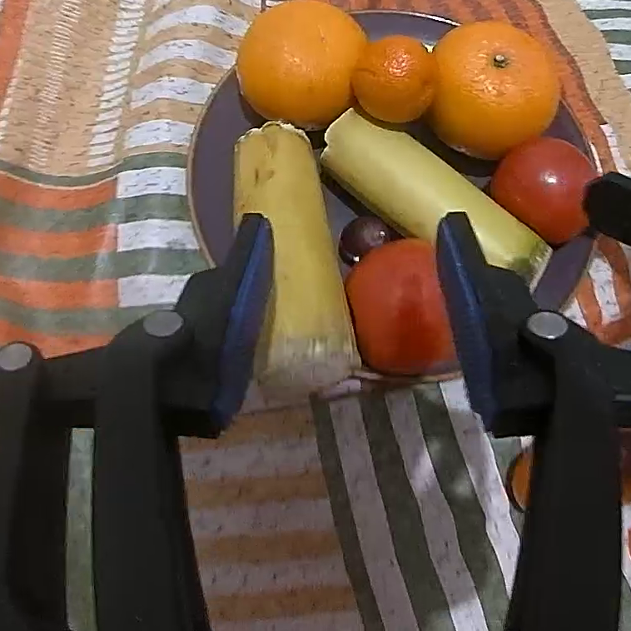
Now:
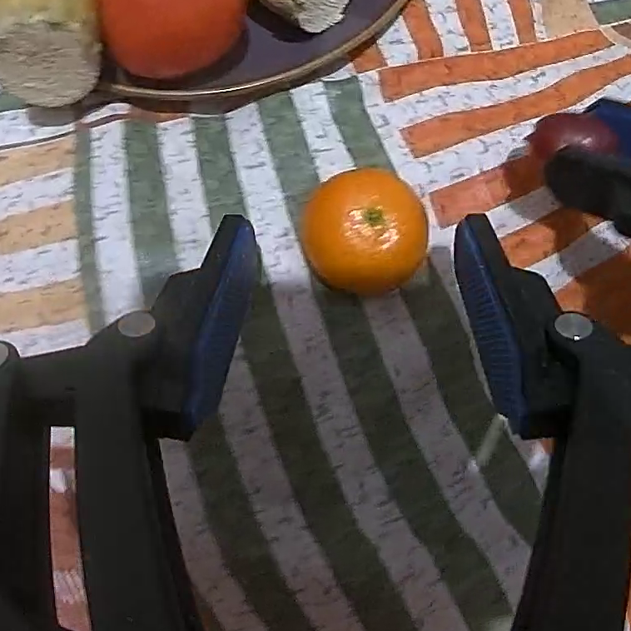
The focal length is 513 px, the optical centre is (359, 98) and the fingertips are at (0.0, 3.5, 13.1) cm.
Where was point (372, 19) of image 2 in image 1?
[559, 302]
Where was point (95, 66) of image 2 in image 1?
[352, 370]
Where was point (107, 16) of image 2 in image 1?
[365, 331]
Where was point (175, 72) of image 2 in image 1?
[416, 370]
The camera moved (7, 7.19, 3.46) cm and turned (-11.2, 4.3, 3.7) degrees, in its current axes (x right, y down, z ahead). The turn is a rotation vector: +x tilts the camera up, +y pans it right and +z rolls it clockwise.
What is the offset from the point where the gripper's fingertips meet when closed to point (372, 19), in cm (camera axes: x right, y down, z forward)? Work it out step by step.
Same point in image 1: (559, 302)
Lens distortion: too large to triangulate
Depth: about 18.2 cm
Right of the camera = (x - centre x) * depth / focal length = (372 - 359) * 18.2 / 513 = 0.5 cm
Down from the camera = (y - centre y) * depth / focal length = (19 - 98) * 18.2 / 513 = -2.8 cm
Offset = (right, down, depth) - fingertips = (0.5, -2.8, 18.2) - (0.0, 3.5, 13.1) = (0.5, -6.3, 5.1) cm
Between the fingers? no
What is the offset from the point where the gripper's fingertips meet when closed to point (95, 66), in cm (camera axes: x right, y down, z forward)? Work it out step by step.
Same point in image 1: (352, 370)
Lens distortion: too large to triangulate
Depth: about 14.0 cm
Right of the camera: about -8.0 cm
Down from the camera: about -1.0 cm
Offset = (right, down, depth) - fingertips = (-8.0, -1.0, 14.0) - (0.0, 3.5, 13.1) = (-8.0, -4.5, 0.9) cm
Between the fingers? no
